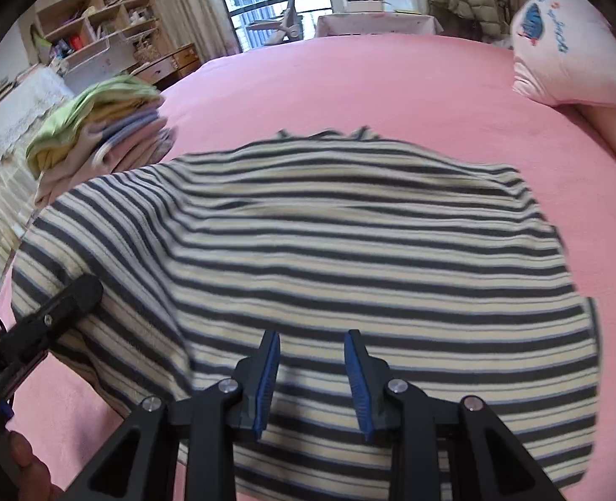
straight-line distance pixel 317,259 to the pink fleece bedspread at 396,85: 16 inches
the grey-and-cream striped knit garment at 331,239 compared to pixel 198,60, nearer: The grey-and-cream striped knit garment at 331,239
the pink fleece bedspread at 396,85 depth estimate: 15 inches
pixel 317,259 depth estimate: 7 inches
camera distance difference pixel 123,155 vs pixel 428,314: 6 inches
